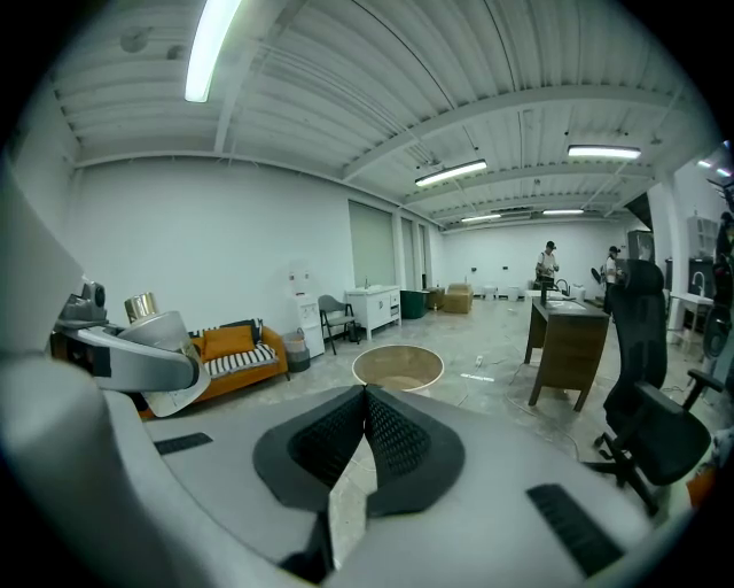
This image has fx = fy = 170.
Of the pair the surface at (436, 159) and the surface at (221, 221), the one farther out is the surface at (436, 159).
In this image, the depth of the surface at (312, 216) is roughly 8.2 feet.
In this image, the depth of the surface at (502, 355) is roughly 6.0 feet.
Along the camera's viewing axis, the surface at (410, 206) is 14.1 feet out.
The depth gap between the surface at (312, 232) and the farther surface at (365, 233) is 3.6 feet.
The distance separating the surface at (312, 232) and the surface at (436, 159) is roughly 6.9 feet.
